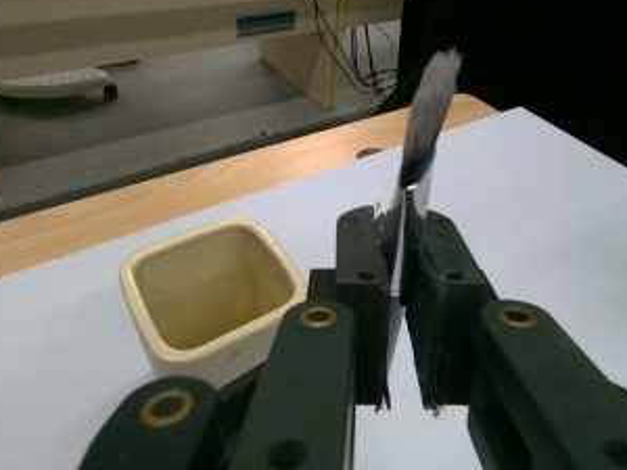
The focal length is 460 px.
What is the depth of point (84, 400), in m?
0.288
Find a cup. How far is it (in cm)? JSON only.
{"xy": [212, 291], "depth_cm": 28.9}
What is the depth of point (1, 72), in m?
1.153
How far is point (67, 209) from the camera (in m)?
0.441
